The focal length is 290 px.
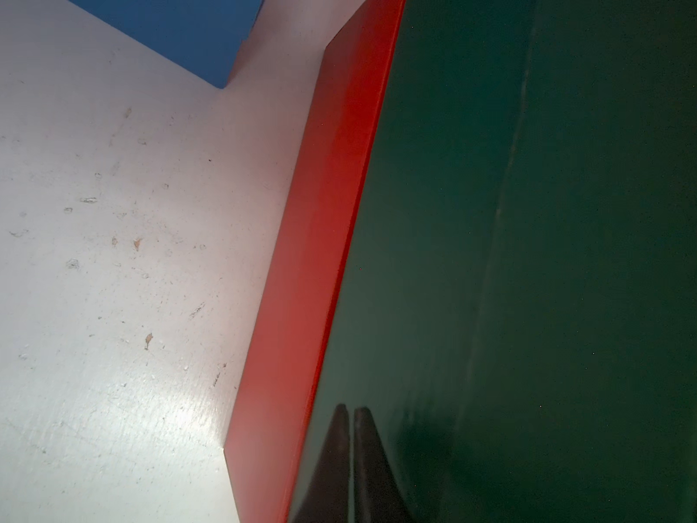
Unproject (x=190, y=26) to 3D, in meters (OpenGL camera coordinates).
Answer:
(-0.087, 0.120, -0.158)

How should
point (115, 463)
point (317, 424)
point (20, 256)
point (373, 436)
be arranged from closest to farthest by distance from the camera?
point (373, 436) → point (317, 424) → point (20, 256) → point (115, 463)

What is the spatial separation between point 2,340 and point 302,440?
18.2 cm

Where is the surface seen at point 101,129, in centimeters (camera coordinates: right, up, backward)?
(-15.5, 7.7, -18.1)

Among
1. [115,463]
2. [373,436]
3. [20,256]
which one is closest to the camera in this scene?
[373,436]

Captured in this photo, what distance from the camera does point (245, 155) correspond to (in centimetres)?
22.7

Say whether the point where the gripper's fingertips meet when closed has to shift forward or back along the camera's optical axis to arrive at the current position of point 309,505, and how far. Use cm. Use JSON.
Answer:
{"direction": "back", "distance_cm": 3.6}

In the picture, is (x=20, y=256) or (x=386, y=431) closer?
(x=386, y=431)

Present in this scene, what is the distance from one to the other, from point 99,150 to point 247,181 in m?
0.09

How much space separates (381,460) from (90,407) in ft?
0.71

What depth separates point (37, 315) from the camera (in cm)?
17.3

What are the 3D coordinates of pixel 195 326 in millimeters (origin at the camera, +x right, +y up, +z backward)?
(-114, -45, -218)

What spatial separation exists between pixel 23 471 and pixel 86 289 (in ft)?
0.35

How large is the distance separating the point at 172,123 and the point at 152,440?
210 mm

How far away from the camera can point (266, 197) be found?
0.784ft

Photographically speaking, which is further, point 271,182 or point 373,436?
point 271,182

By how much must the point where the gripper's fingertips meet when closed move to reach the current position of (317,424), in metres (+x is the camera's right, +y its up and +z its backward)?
(-0.014, -0.017, -0.033)

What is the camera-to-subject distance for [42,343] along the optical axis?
175mm

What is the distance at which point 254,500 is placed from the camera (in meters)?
0.17

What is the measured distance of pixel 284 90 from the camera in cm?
23.9

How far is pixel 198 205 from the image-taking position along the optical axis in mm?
213

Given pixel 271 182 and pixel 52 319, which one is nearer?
pixel 52 319

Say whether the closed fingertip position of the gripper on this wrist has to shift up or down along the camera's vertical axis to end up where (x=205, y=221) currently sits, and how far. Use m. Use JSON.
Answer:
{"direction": "up", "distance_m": 0.077}

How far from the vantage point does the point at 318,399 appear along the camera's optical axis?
0.13 meters

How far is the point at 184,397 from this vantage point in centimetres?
21.8

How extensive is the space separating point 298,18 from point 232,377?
28.2 cm

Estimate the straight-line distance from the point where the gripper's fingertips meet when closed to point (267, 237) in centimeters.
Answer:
17.4
